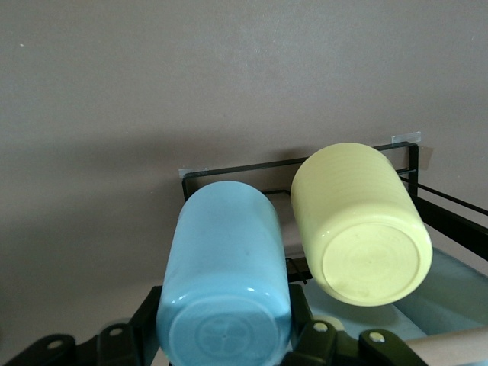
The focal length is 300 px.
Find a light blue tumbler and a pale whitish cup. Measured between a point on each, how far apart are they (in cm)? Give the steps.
Light blue tumbler: at (224, 312), depth: about 11.5 cm
Pale whitish cup: at (364, 235), depth: about 13.4 cm
Difference in the image plane: about 6.8 cm
Depth difference = 13.4 - 11.5 = 1.9 cm
Total distance = sqrt(difference in the image plane^2 + depth difference^2) = sqrt(6.8^2 + 1.9^2) = 7.1 cm
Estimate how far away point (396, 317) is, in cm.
18.4
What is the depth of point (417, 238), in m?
0.13
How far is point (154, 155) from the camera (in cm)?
27.1
